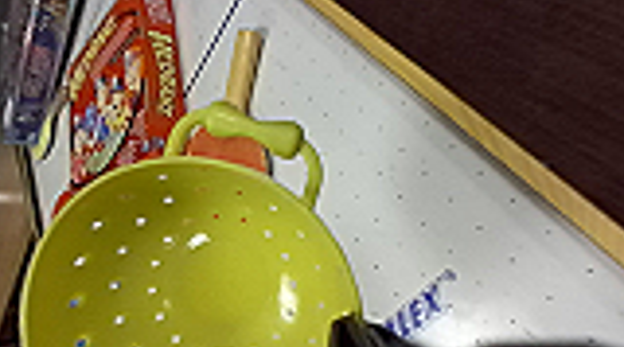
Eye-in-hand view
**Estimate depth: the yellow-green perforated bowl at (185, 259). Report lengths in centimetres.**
Close to 16.3cm.

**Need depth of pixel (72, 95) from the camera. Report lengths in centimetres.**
Roughly 60.1cm.

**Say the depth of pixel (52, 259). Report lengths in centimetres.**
It's 13.5cm away.

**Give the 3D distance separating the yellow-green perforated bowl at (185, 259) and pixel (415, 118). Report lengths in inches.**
Close to 7.3in.

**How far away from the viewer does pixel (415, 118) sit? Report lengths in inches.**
10.3in from the camera.

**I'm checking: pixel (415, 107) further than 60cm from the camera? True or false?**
False

